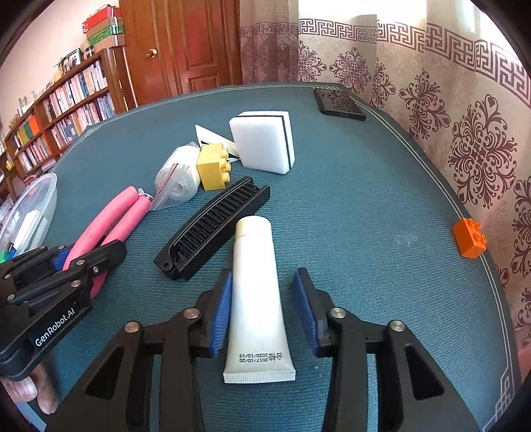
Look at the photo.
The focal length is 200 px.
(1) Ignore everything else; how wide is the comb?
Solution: The comb measures 3.1 cm across.
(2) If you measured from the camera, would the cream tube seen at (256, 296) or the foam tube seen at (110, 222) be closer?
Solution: Between the cream tube seen at (256, 296) and the foam tube seen at (110, 222), the one that comes first in depth is the cream tube.
